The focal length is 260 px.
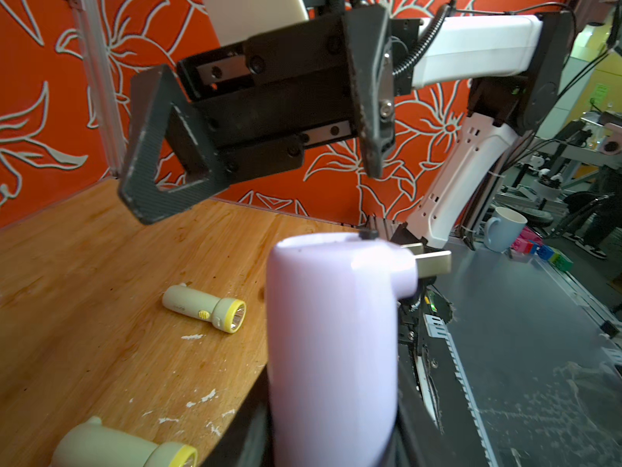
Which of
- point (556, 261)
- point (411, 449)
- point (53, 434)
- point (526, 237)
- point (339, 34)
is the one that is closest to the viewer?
point (411, 449)

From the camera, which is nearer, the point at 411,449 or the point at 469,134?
the point at 411,449

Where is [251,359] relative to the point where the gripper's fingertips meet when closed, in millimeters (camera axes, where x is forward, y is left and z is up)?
(290, 92, -120)

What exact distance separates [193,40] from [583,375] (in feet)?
3.32

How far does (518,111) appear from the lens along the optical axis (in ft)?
1.00

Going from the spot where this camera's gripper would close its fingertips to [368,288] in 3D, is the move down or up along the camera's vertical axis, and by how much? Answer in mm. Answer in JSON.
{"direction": "up", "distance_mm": 36}

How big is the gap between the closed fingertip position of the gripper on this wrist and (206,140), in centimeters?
13.9

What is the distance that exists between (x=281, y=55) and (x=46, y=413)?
41.9cm

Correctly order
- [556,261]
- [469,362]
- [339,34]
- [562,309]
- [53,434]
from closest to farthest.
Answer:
1. [339,34]
2. [53,434]
3. [469,362]
4. [562,309]
5. [556,261]

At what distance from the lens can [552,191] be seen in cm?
100.4

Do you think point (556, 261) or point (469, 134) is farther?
point (556, 261)

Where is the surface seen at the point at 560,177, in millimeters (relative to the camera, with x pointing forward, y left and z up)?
(995, -1042, 219)

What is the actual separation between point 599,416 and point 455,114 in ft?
2.00

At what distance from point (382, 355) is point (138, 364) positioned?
0.41 meters

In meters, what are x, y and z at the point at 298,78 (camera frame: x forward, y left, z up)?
(0.153, 0.007, 0.086)

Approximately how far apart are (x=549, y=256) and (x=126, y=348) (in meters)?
1.00

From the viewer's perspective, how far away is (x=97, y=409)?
32.1 centimetres

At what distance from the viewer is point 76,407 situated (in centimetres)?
32.1

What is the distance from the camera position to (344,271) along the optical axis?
6.1 centimetres

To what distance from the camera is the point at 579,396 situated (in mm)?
389

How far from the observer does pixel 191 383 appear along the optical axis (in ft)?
1.16

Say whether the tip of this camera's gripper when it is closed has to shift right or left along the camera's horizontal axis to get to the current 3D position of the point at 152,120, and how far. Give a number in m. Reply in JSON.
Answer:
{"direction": "left", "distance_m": 0.079}

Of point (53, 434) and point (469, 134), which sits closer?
point (53, 434)

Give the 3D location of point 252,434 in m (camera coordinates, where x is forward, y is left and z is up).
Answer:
(0.069, 0.014, -0.047)

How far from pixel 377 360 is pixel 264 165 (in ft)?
0.46

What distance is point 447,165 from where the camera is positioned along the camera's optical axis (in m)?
0.39

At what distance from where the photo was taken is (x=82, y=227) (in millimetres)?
566
